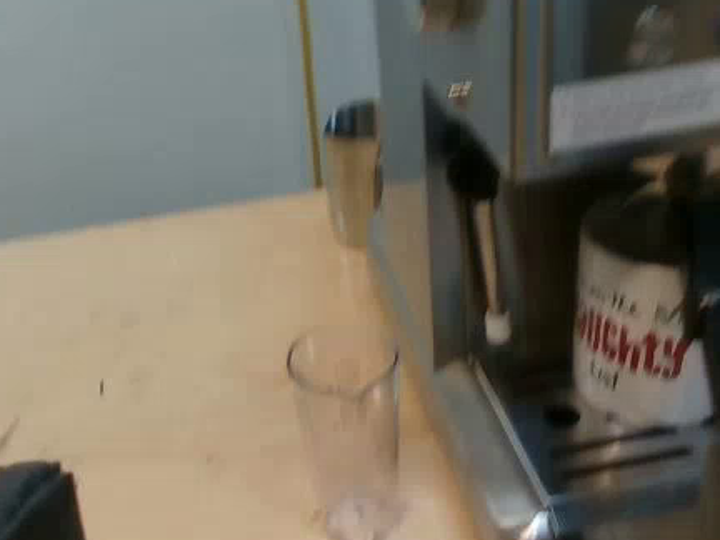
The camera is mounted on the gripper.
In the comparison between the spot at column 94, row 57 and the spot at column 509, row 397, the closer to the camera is the spot at column 509, row 397.
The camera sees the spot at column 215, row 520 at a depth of 530 millimetres.
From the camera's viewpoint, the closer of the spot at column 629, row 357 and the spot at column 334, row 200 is the spot at column 629, row 357.
